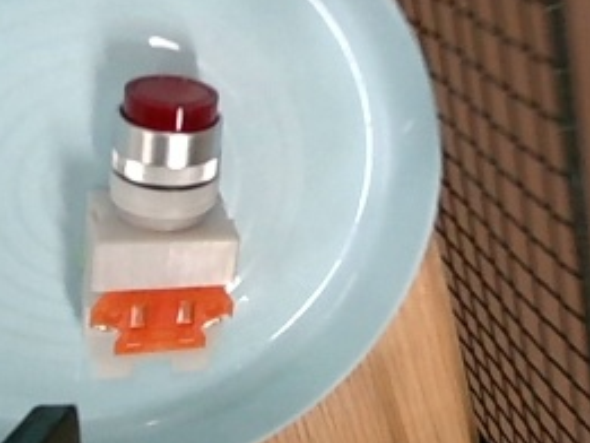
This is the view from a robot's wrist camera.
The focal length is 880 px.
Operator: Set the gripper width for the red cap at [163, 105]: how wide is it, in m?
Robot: 0.023 meters
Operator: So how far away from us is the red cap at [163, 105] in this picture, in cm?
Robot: 21.6 centimeters
